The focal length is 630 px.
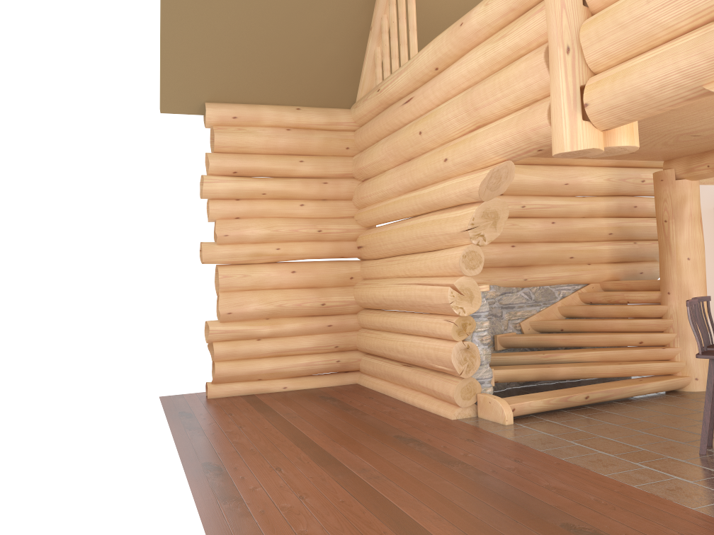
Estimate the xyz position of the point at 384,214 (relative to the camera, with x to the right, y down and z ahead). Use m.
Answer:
(0.40, -0.75, 8.98)

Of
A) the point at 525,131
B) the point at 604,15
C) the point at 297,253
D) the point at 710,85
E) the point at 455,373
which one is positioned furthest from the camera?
the point at 297,253

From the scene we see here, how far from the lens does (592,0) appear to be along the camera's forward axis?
16.4 feet

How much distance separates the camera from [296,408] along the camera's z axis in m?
8.19

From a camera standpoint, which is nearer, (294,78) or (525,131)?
(525,131)

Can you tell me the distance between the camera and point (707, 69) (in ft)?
13.0

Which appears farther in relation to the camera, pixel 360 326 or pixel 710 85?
pixel 360 326

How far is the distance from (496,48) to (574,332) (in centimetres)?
480

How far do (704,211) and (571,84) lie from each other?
183 inches

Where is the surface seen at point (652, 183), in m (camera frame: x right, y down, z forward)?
(4.59, -1.30, 9.74)

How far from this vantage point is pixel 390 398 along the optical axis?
862 cm

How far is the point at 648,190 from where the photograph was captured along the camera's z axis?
9747mm

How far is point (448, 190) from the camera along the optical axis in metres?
7.12

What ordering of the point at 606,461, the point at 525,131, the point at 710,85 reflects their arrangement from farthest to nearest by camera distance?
the point at 525,131 → the point at 606,461 → the point at 710,85

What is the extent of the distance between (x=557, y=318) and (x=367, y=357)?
2.91 meters

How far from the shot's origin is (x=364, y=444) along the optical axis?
625cm

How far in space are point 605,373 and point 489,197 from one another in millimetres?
2949

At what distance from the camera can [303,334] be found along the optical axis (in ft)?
32.0

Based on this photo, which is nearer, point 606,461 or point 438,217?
point 606,461

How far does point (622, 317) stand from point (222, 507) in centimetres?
634

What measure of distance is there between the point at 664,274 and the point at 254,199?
19.3 feet

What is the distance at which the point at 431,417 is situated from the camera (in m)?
7.32

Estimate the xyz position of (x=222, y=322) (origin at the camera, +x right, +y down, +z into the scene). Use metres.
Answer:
(-1.99, 0.82, 9.32)
